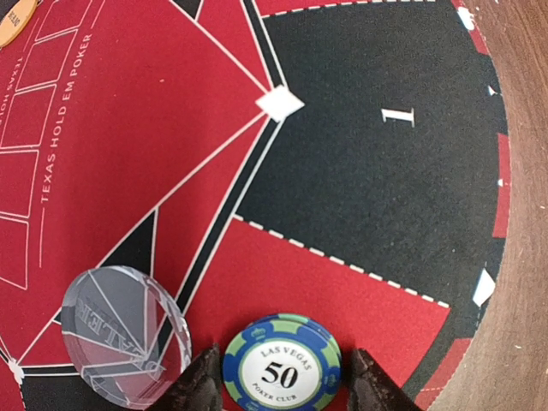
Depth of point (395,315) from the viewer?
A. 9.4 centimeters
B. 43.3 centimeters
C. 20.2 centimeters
A. 9.4 centimeters
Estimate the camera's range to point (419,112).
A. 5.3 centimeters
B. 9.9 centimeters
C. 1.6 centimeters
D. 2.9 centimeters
B. 9.9 centimeters
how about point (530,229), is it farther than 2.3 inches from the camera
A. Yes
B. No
A. Yes
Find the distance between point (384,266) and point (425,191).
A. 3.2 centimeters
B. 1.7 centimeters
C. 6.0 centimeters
A. 3.2 centimeters
